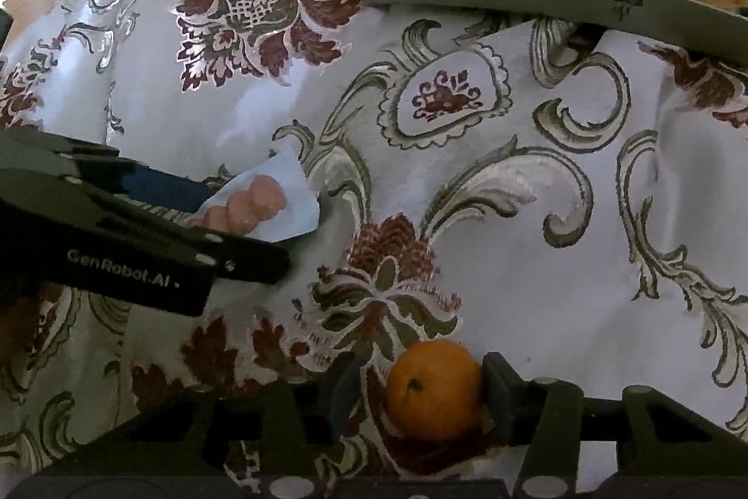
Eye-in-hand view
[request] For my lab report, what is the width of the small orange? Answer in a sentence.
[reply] The width of the small orange is 0.031 m.
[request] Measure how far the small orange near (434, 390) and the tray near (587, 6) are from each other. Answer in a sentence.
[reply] In the real scene, the small orange and the tray are separated by 0.213 m, point to point.
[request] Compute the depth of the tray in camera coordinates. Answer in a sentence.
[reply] The tray is at a depth of 0.197 m.
